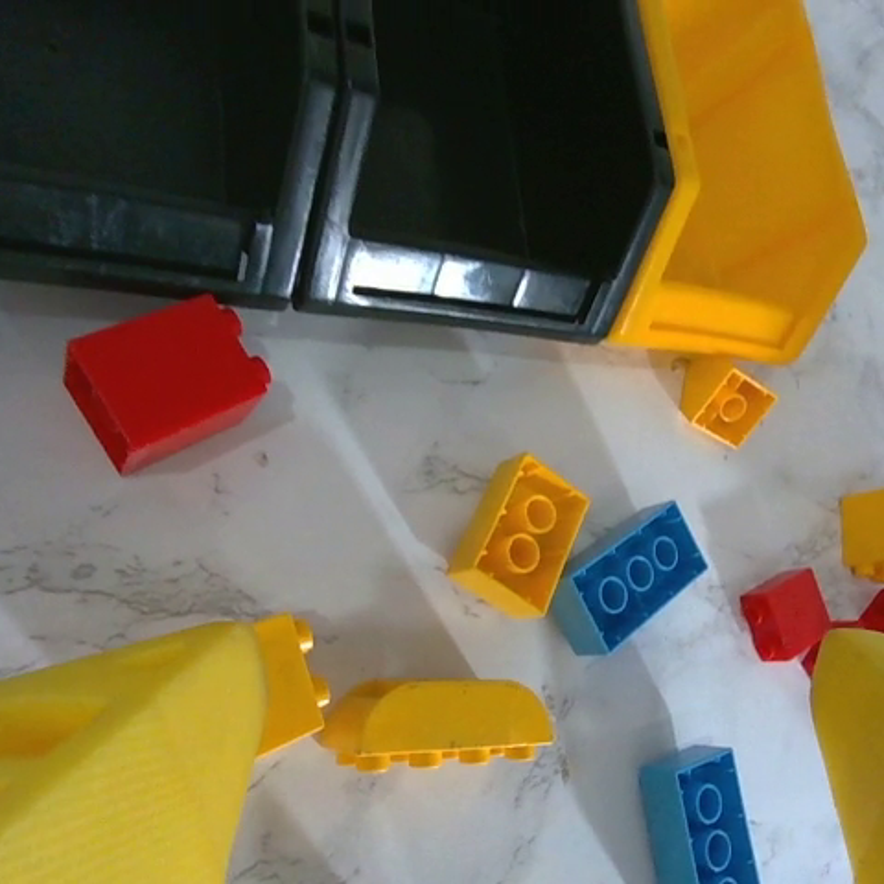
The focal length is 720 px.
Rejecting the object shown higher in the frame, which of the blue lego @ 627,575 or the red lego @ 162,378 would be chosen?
the blue lego
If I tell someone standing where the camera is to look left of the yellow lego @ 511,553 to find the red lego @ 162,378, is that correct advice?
yes
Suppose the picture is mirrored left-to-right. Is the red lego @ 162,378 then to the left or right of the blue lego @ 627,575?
right
